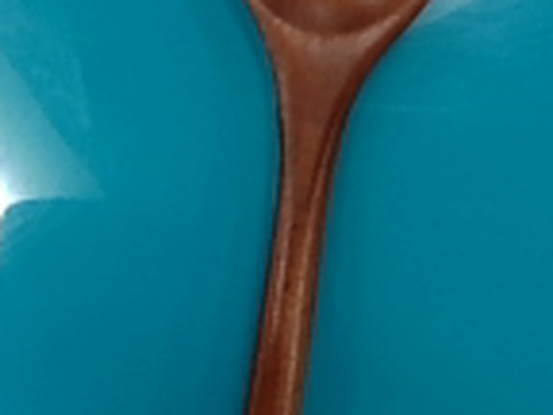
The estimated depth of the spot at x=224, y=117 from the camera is 193 millimeters.
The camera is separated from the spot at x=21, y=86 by 193 millimeters.
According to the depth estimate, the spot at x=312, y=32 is 182 millimeters from the camera.
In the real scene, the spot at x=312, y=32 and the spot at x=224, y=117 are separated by 22 millimeters, point to point.
